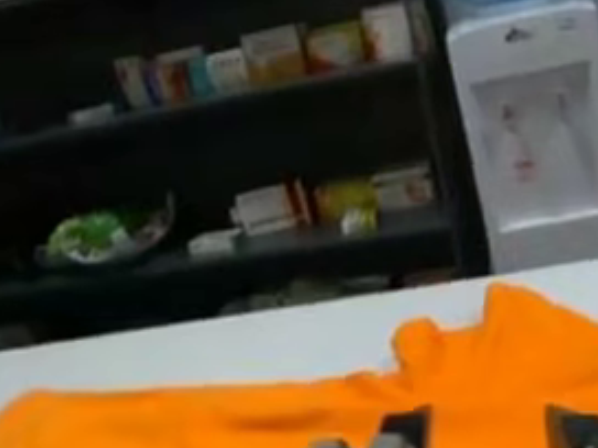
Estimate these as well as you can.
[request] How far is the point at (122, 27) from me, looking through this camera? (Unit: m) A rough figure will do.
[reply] 2.0 m
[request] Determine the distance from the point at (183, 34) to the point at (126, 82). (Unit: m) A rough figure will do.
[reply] 0.2 m
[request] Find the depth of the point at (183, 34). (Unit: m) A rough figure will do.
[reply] 2.0 m
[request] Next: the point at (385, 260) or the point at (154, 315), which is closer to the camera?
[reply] the point at (385, 260)
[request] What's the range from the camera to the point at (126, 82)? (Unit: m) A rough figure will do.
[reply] 2.0 m
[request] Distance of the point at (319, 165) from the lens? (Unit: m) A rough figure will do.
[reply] 2.0 m
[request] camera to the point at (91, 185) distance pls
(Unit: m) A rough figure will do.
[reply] 2.2 m
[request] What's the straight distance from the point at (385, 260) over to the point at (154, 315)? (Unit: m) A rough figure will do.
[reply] 0.7 m
